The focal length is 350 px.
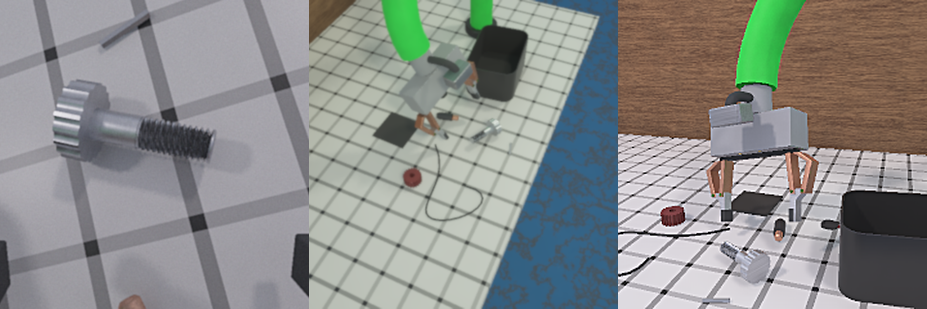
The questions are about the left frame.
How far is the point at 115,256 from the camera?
0.568 feet

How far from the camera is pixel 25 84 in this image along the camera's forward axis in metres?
0.198

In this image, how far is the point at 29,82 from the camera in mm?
198

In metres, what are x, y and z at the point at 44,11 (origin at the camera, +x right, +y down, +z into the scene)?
(-0.065, -0.084, 0.204)

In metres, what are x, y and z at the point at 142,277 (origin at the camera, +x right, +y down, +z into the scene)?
(-0.006, 0.061, 0.169)

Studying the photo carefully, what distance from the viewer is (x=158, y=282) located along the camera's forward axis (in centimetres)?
16.8

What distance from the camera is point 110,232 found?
0.176 meters

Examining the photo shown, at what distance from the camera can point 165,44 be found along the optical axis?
18.8 centimetres

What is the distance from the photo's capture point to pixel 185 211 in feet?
0.562

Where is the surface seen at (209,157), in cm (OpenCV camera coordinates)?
(2.3, 0.1, 15.0)

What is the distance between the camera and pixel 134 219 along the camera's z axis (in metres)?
0.175

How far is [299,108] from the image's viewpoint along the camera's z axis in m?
0.171
